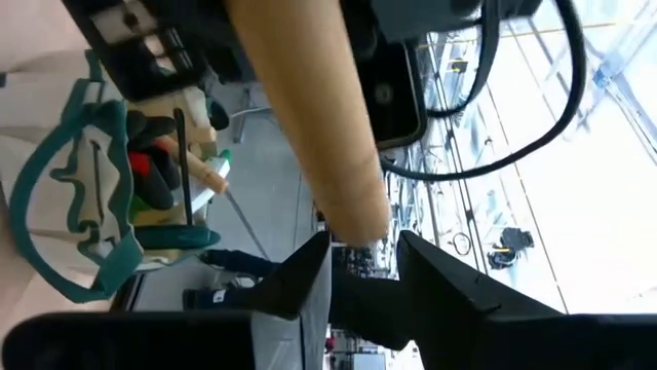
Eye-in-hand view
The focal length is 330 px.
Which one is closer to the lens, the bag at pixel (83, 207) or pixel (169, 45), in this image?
Pixel (169, 45)
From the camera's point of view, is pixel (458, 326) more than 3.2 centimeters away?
Yes
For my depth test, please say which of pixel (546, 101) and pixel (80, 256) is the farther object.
Pixel (546, 101)
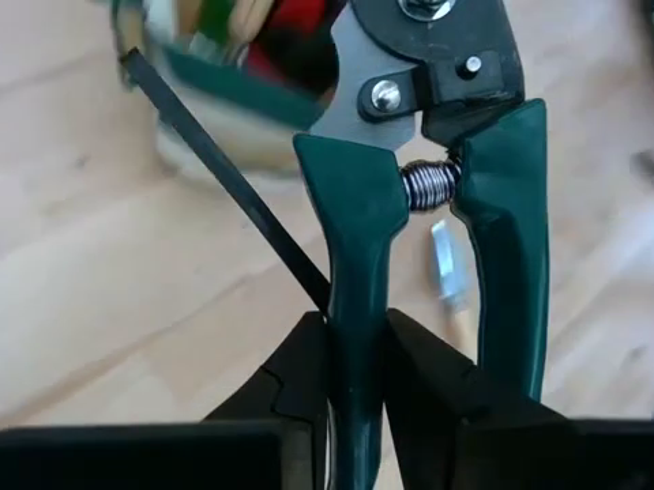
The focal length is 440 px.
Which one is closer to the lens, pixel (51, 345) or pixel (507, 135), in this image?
Pixel (507, 135)
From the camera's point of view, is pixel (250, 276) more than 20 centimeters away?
Yes
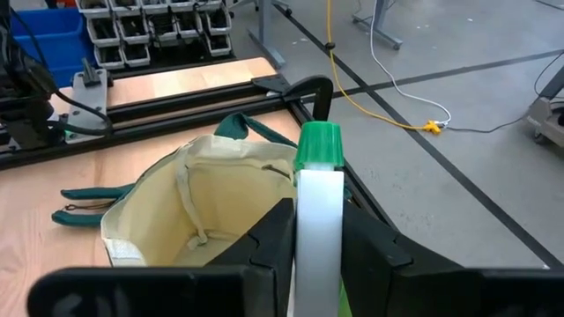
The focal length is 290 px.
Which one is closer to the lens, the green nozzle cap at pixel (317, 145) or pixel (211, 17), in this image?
The green nozzle cap at pixel (317, 145)
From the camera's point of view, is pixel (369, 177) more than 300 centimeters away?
No
